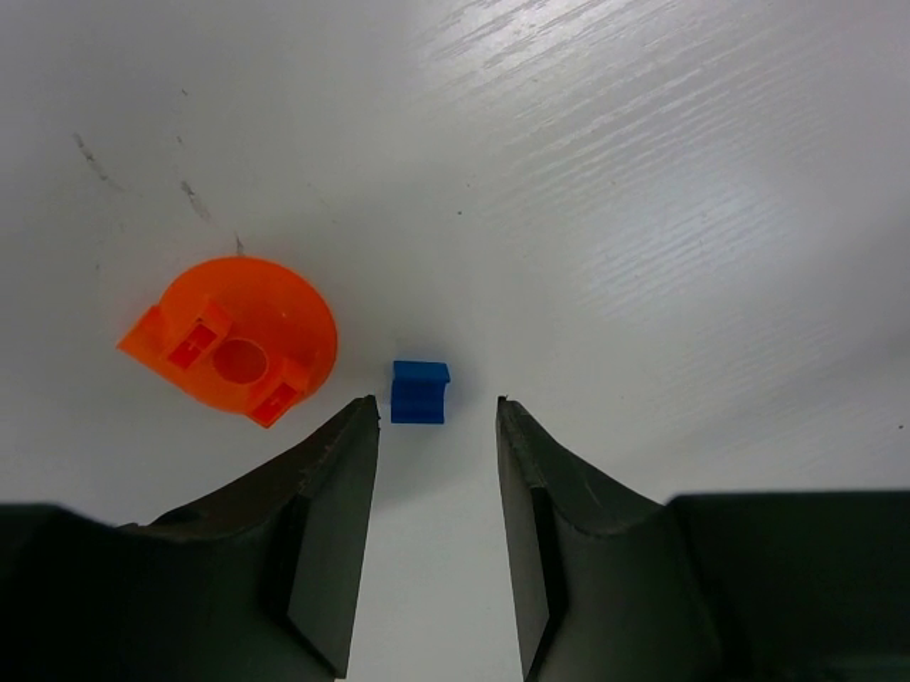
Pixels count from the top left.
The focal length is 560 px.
An arm moving in from the image's right side grabs the first object it reaches horizontally. Which is it, the tiny blue lego at (418, 384) or the round orange lego at (242, 333)?
The tiny blue lego.

In a horizontally flipped copy of this photo, which side would the round orange lego at (242, 333) be on compared with the tiny blue lego at (418, 384), left or right?
Right.

Which of the tiny blue lego at (418, 384) or the round orange lego at (242, 333) would be the wrong answer to 'which is bigger in real life?'
The tiny blue lego.

